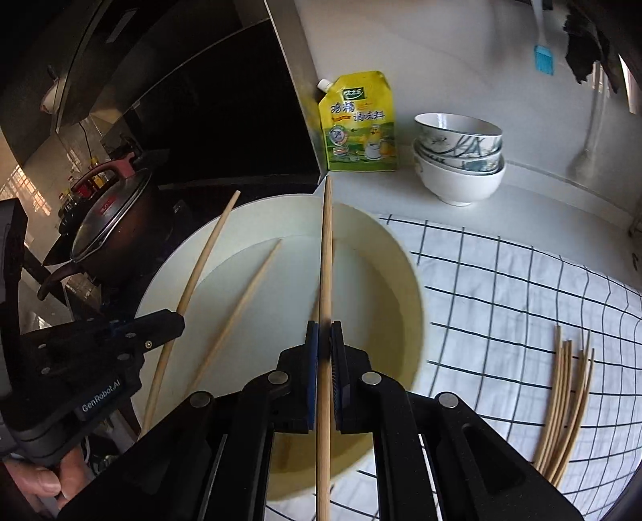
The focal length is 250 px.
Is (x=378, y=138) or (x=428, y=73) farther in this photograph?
(x=378, y=138)

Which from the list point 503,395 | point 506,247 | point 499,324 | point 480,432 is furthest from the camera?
point 506,247

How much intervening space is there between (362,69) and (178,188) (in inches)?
21.77

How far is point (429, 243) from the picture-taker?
0.267 m

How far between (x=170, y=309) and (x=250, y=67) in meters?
0.358

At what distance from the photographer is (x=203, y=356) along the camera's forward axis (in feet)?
0.763

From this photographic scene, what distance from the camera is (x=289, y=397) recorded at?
7.3 centimetres

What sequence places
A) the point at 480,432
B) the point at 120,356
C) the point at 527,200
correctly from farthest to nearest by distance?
the point at 527,200 → the point at 120,356 → the point at 480,432

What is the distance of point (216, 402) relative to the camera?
0.225 feet

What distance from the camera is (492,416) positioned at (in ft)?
0.507

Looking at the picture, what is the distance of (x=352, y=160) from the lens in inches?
15.34

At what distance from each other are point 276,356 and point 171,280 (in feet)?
0.531

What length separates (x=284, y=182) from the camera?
0.431 m

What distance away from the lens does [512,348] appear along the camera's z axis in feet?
0.602

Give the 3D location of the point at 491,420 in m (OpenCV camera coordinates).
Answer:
(0.152, 0.132, 0.153)

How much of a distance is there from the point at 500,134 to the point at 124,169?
0.513m

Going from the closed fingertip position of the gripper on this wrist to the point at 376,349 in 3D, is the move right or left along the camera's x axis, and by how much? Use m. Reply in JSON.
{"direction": "right", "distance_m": 0.045}

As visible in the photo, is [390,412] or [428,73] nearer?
[390,412]

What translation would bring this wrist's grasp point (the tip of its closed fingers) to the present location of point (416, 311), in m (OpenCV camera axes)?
(0.068, -0.009, 0.041)

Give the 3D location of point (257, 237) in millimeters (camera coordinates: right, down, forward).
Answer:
(-83, -46, 303)

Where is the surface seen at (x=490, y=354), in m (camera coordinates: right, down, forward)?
(0.162, 0.078, 0.188)

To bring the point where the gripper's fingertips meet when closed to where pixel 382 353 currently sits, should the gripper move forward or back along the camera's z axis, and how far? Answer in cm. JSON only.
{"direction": "forward", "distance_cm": 6.9}

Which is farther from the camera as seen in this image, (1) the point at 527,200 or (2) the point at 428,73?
(1) the point at 527,200

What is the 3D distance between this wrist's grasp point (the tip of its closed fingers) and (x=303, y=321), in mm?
105

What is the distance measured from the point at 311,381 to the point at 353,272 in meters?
0.178

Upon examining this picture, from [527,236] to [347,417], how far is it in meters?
0.347

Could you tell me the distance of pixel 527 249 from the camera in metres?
0.213
